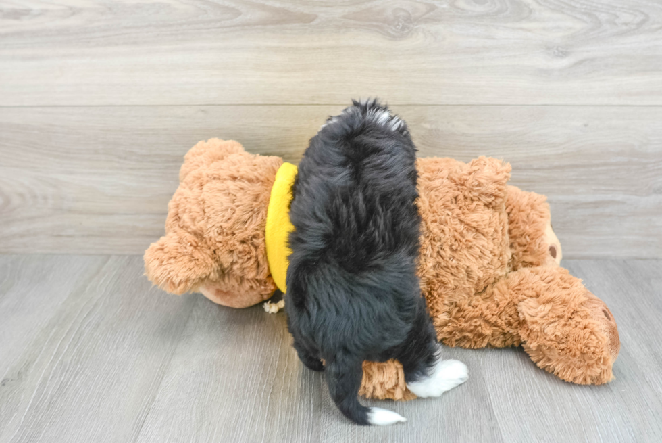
Q1. How far apart are the black puppy located at (361, 260) and the brown teddy bear located at (455, 260) in real space, point to point? In mm, please.
A1. 129 mm.

Q2. What's the range from the camera to the brown teddy bear? In mm, please.
A2. 548 mm.

Q3. What's farther from the viewpoint: the black puppy or the point at (57, 93)?
A3. The point at (57, 93).

